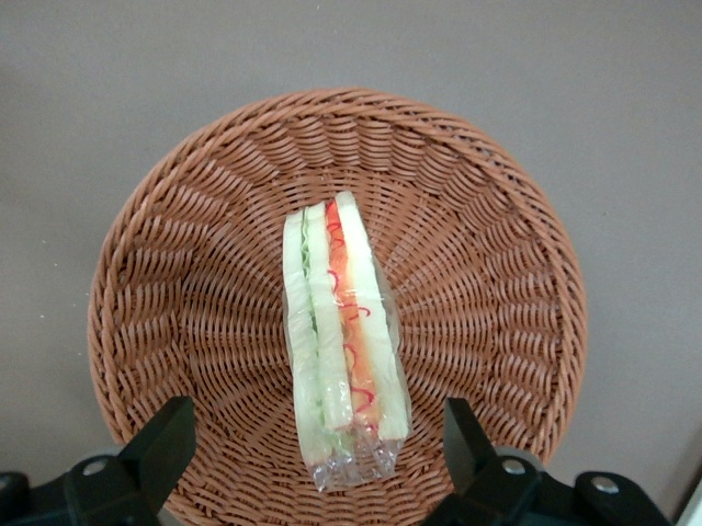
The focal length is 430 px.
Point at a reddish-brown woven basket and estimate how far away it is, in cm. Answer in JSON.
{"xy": [472, 243], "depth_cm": 28.8}
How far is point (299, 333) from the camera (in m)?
0.208
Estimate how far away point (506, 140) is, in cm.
29.3
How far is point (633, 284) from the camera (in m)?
0.306
